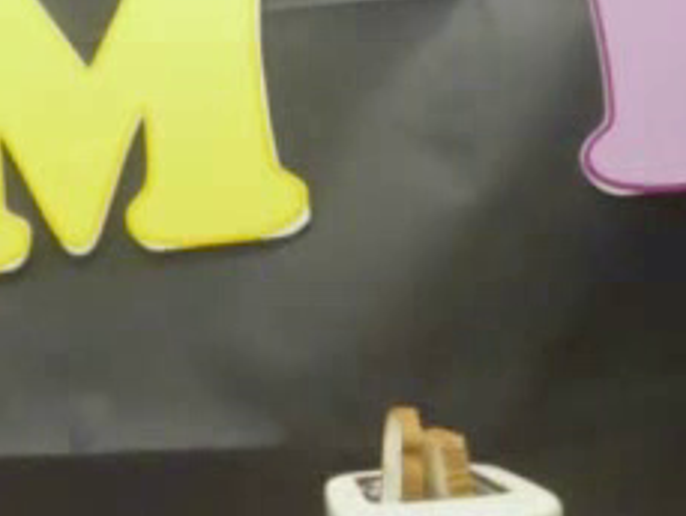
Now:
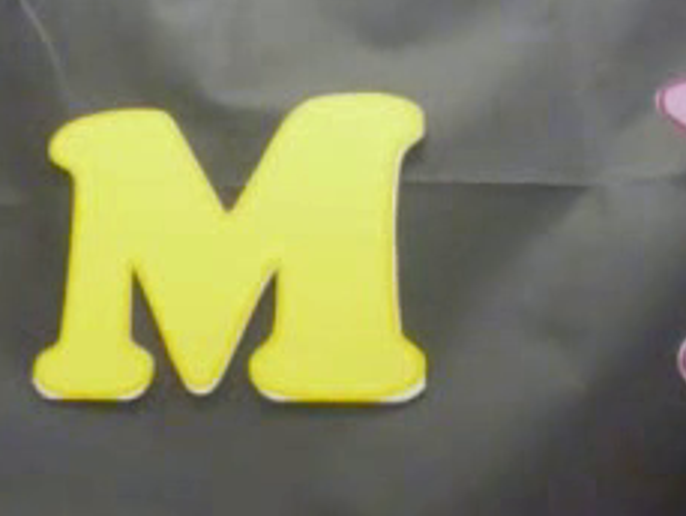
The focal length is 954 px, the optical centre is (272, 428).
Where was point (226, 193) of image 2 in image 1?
[85, 47]
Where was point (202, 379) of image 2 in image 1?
[80, 238]
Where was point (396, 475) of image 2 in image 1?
[293, 315]
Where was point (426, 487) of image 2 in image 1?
[326, 325]
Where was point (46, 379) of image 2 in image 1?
out of view
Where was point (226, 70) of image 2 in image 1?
out of view
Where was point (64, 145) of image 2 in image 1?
out of view
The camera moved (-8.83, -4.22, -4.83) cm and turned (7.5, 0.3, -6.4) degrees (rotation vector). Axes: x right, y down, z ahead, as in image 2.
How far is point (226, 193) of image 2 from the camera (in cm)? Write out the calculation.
Match in image 1: (85, 47)
Lens distortion: too large to triangulate
Estimated depth: about 87.1 cm
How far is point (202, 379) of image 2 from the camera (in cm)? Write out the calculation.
Match in image 1: (80, 238)
Lens distortion: too large to triangulate
Estimated depth: about 85.1 cm
